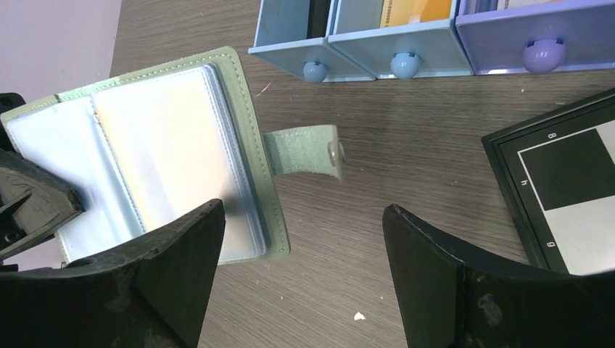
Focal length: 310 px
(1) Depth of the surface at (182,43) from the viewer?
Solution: I'd say 441 mm.
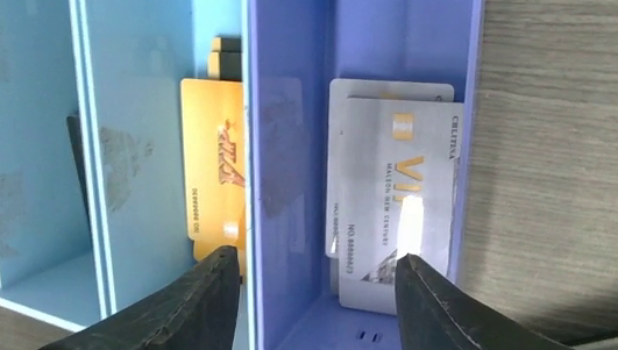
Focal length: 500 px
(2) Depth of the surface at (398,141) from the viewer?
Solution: I'd say 216 mm.
